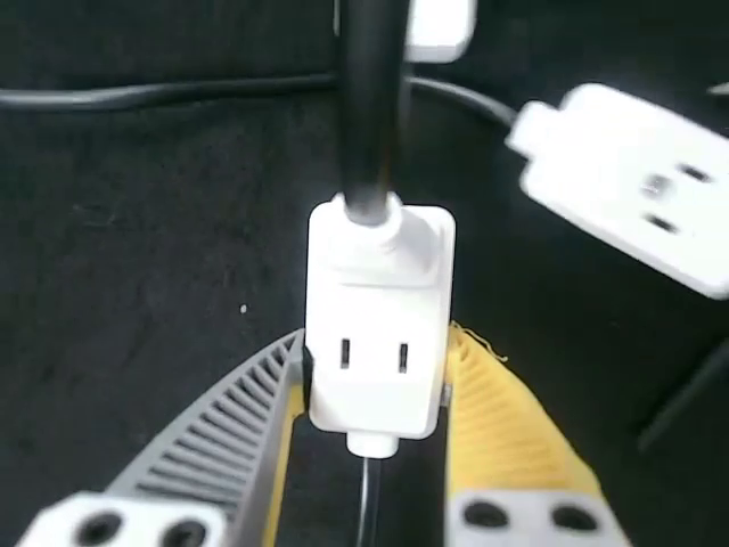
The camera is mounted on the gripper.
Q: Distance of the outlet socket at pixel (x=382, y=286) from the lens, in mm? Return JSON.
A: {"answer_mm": 112}
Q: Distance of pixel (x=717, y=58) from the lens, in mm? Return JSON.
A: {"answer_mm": 121}
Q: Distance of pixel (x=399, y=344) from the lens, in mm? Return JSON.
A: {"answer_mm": 114}
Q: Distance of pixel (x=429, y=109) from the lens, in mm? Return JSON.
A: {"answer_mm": 129}
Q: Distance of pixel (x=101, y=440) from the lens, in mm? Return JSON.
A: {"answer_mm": 157}
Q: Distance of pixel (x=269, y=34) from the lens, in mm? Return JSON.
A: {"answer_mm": 130}
